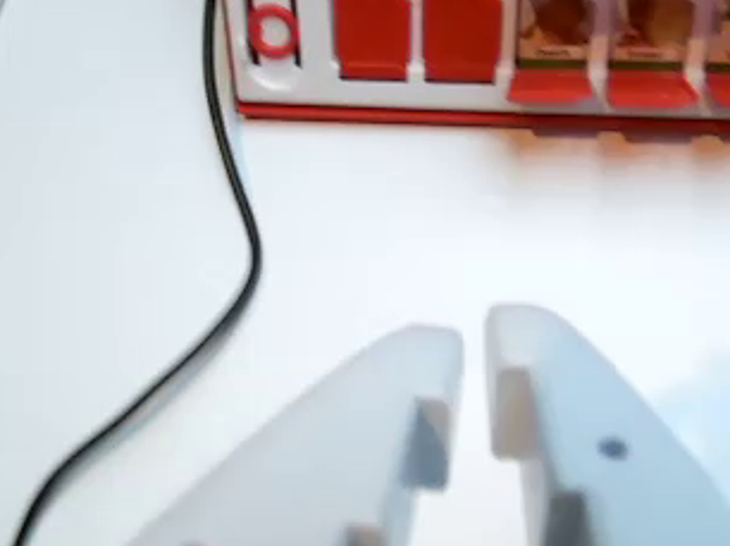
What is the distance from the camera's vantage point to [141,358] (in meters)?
0.304

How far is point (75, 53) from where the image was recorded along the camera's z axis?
344 mm

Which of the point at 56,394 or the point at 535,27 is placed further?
the point at 56,394

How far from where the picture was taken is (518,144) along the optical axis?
297 mm

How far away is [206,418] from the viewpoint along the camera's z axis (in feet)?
0.965

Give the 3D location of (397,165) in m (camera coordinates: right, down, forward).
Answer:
(0.012, -0.040, 0.304)

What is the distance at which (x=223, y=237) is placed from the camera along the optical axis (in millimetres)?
310

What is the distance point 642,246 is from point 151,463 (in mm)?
186

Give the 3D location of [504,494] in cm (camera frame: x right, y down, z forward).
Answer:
(4.5, 7.2, 26.8)

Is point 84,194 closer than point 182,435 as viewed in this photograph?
No

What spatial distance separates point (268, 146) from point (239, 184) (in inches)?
0.75

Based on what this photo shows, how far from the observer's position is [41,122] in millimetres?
338

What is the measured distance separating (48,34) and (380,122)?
0.150 meters

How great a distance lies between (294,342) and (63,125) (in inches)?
5.31

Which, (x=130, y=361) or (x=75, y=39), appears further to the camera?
(x=75, y=39)

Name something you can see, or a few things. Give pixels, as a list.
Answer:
- black cable (254, 242)

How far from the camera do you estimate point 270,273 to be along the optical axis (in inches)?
11.94

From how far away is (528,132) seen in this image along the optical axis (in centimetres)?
29.7
